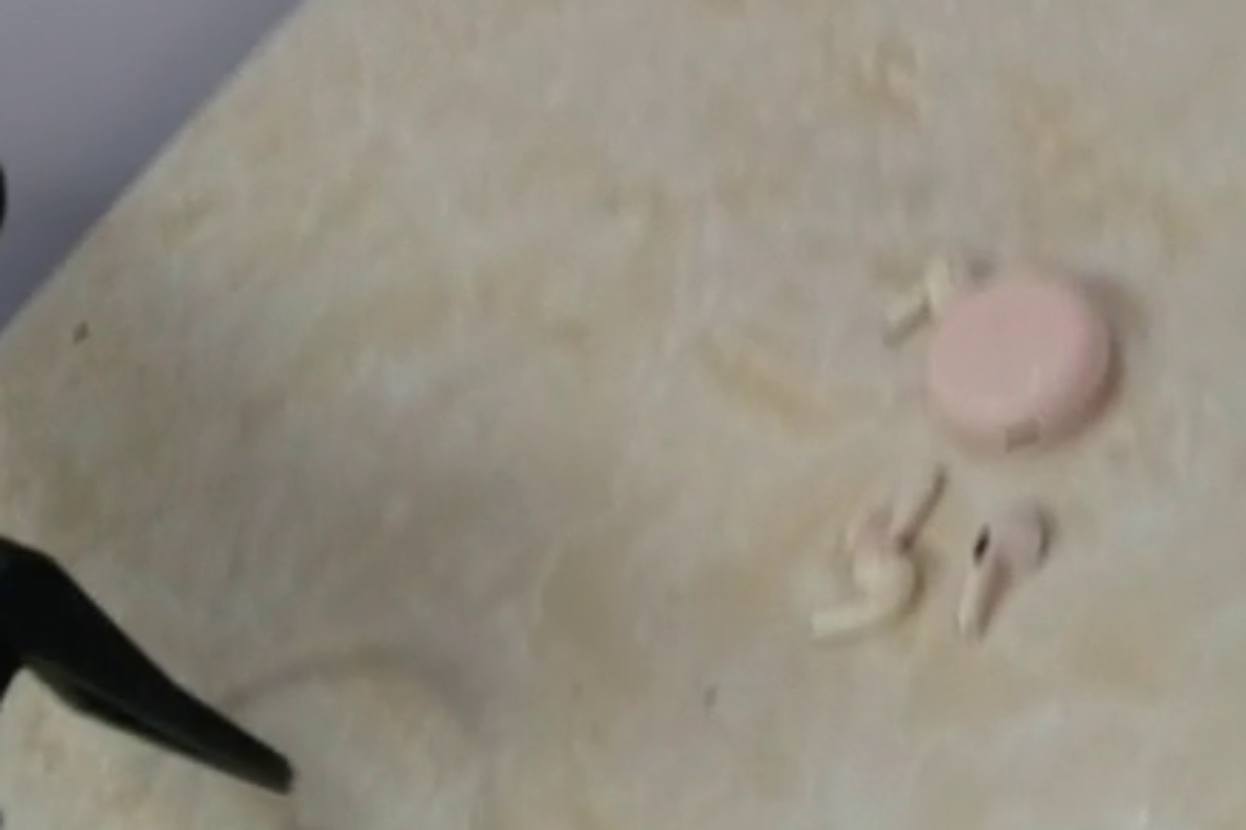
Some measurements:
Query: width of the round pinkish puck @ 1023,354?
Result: I'd say 5 cm.
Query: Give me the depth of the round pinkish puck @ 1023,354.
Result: 36 cm from the camera.
